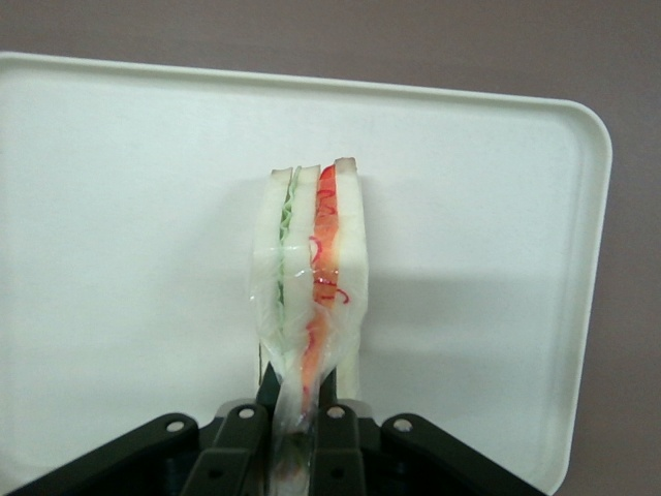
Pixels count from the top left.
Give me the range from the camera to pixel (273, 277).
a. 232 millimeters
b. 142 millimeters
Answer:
b.
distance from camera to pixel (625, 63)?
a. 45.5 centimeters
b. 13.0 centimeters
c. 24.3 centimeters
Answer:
c.
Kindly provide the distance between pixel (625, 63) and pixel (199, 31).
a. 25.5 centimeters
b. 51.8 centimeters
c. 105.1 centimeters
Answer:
a.
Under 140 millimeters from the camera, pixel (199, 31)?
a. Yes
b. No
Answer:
b.
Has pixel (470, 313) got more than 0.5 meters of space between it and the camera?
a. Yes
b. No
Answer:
b.
